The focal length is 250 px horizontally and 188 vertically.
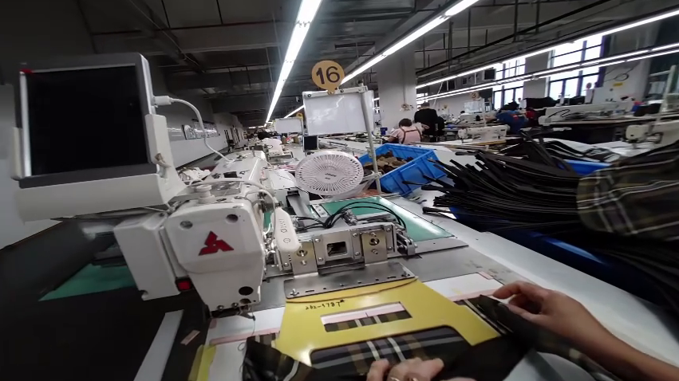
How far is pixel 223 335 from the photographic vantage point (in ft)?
1.19

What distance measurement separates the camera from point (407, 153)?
1.69 metres

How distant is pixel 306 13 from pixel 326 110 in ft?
5.47

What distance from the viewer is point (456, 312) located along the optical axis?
16.75 inches

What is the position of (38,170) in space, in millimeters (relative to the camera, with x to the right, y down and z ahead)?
(-344, -28, 229)

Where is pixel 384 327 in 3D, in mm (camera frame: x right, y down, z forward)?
(54, 244, 392)

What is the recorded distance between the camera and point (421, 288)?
471mm

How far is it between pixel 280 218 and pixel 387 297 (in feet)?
0.78

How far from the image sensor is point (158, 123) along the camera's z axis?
256 mm

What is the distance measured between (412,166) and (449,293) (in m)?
1.09

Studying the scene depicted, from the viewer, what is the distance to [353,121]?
105.1 centimetres

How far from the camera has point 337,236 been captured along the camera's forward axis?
0.49 metres

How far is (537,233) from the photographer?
2.271ft

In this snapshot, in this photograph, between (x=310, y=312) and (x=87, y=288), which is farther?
(x=87, y=288)

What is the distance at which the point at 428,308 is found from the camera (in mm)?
431

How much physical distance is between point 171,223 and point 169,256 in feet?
0.19

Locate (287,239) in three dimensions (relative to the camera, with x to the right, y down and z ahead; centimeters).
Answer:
(-7.2, 8.6, 34.7)

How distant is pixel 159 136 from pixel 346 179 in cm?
46.1

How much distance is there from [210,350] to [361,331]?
0.673 ft
